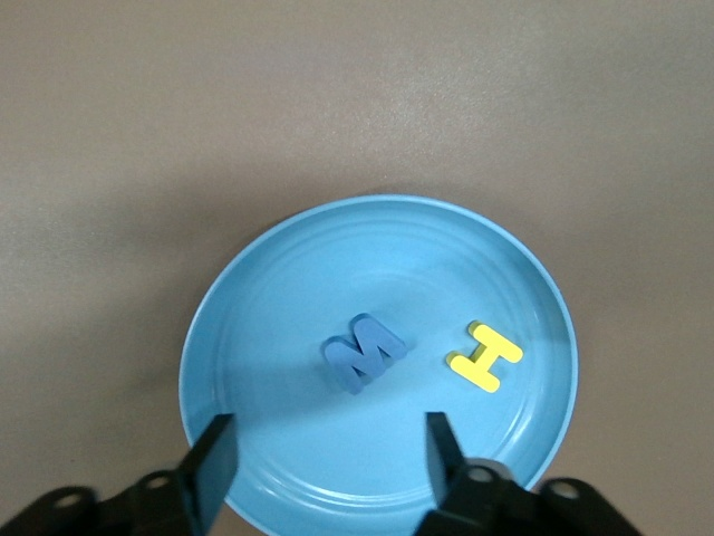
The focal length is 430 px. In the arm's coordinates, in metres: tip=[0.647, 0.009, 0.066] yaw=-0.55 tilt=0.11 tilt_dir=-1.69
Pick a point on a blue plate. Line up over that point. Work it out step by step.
Blue plate: at (335, 268)
Going straight down, the gripper lands at: (331, 361)
Offset right in the picture ~ 0.003 m
Offset up in the picture ~ 0.048 m
Picture right, in the arm's axes = (cos(yaw), sin(yaw)) = (cos(-0.55), sin(-0.55)) = (0.853, -0.523)
Picture up, in the arm's axes = (-sin(yaw), cos(yaw)) = (0.523, 0.853)
Move = offset right * picture right + offset up * picture up = 0.003 * (0.853, -0.523) + 0.048 * (0.523, 0.853) = (0.028, 0.039) m
New position = tip + move = (0.647, 0.009) + (0.028, 0.039) = (0.675, 0.048) m
Distance to move = sqrt(0.028**2 + 0.039**2) = 0.048 m
Lined up before the move (within 0.02 m)? 0.048 >= 0.02, so no
